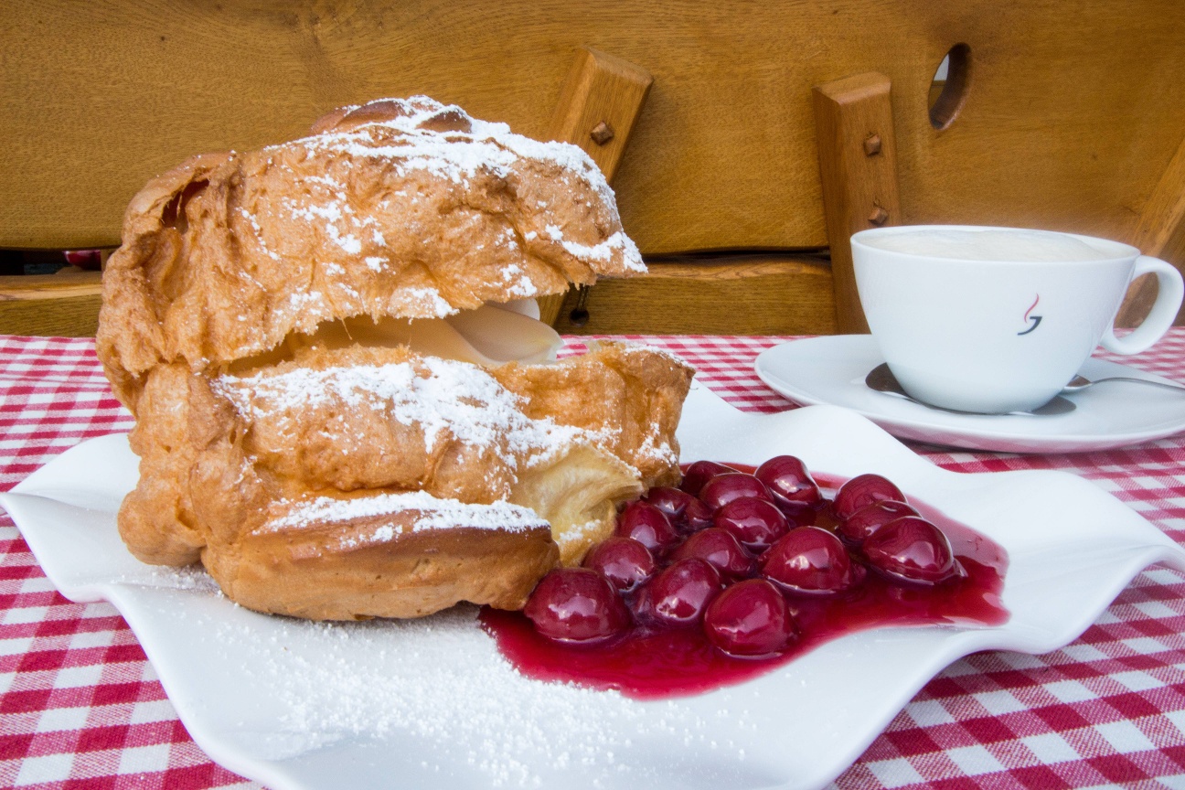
- Please report the distance between the lens and the cherry at <576, 606>.
- 23.3 cm
- Do you know how wide the cherry at <576, 606> is?
- 2.0 cm
